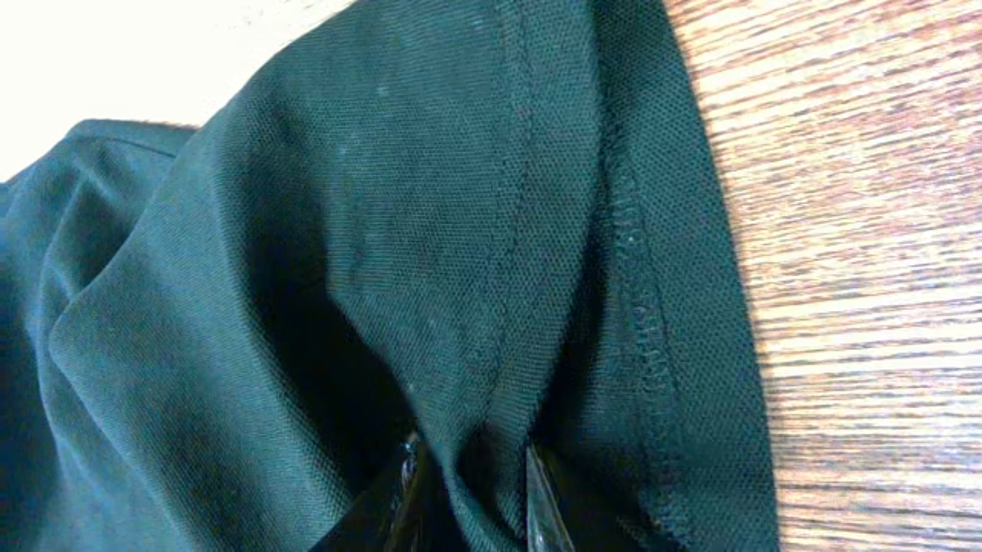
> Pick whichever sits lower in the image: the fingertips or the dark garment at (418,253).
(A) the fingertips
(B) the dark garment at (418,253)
A
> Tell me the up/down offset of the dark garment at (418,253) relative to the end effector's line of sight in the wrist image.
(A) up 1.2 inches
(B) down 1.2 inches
A
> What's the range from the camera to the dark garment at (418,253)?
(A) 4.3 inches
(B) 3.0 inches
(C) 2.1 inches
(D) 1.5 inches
A
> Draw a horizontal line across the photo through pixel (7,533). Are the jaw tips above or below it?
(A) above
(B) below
A
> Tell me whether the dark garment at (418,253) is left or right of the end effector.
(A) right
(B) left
B
